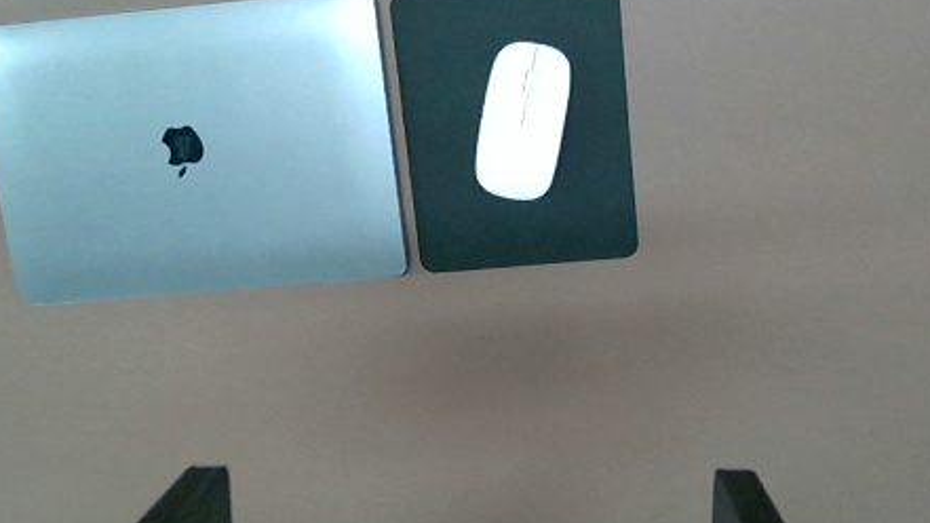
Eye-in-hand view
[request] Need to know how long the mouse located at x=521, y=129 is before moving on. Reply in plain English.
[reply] around 4.5 inches
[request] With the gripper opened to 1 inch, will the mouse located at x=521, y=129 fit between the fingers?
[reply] Nope
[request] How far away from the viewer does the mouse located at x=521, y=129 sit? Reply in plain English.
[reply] Around 23.1 inches.
